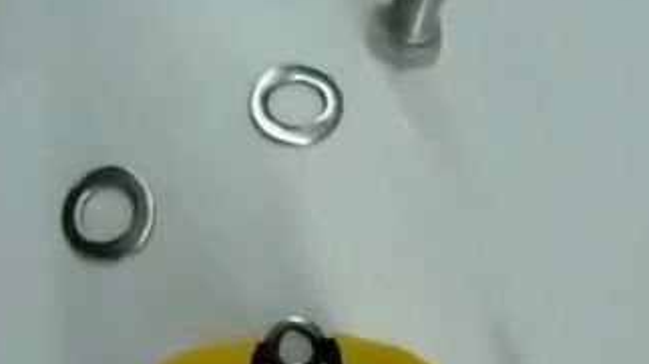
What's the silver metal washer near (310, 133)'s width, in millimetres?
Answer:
35 mm
